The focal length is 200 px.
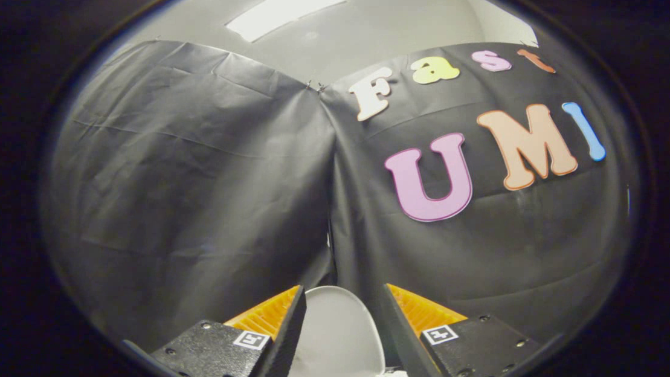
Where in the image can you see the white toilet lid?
[334, 345]

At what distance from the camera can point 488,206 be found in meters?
0.427

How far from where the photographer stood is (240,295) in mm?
392

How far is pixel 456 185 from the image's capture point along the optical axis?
50.8cm

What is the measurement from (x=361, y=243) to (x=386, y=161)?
0.356 m

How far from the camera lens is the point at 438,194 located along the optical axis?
21.36 inches

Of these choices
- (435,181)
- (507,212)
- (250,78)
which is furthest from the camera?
(250,78)

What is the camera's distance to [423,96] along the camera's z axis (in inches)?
25.60

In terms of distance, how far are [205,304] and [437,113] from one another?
100.0 centimetres

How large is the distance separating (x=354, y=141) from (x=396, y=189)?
338 millimetres

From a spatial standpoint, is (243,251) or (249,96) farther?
(249,96)

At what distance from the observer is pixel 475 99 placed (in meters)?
0.492

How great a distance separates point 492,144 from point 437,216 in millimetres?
331

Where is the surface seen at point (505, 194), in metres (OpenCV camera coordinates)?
(0.487, 0.011, 0.397)

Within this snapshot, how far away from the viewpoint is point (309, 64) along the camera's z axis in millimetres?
1224

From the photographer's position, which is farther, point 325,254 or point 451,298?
point 325,254

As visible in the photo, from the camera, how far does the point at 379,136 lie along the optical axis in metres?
0.756

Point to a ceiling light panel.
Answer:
(284,8)

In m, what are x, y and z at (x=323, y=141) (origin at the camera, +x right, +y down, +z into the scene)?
(-0.055, -0.253, 0.893)
